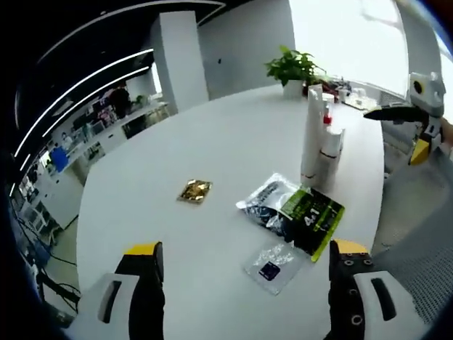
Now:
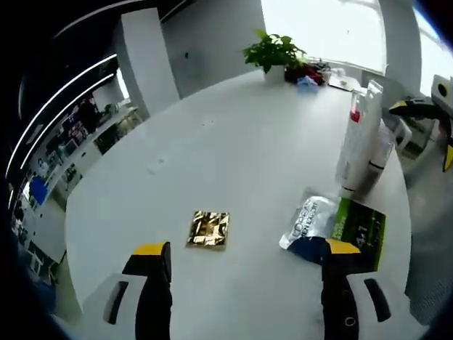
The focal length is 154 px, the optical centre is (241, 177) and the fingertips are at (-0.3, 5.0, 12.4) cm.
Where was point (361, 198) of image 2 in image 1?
[321, 188]
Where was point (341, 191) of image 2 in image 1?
[303, 179]
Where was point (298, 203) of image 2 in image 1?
[263, 182]
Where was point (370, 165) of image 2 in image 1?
[321, 154]
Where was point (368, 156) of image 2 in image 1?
[318, 145]
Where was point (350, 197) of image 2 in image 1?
[310, 185]
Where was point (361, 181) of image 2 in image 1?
[315, 168]
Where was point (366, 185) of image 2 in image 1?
[323, 174]
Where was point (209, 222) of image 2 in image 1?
[196, 186]
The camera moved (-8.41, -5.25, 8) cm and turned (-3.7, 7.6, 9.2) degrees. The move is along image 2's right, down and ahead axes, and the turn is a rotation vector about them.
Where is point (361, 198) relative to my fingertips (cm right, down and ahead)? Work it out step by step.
Same point in image 1: (321, 188)
Lens distortion: too large to triangulate
Depth ≈ 19.6 cm
Right of the camera ≈ 19.6 cm
Down from the camera ≈ 3.4 cm
From the fingertips = (right, down, depth) - fingertips = (19.6, 3.4, 19.6) - (-0.3, 5.0, 12.4) = (19.9, -1.6, 7.2) cm
If I closed now, would that point be between the fingertips? no
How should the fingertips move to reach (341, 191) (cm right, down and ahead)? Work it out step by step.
Same point in image 1: (303, 179)
Lens distortion: too large to triangulate
Depth ≈ 20.3 cm
Right of the camera ≈ 15.5 cm
Down from the camera ≈ 2.1 cm
From the fingertips = (right, down, depth) - fingertips = (15.5, 2.1, 20.3) - (-0.3, 5.0, 12.4) = (15.8, -2.9, 7.9) cm
If I closed now, would that point be between the fingertips? no
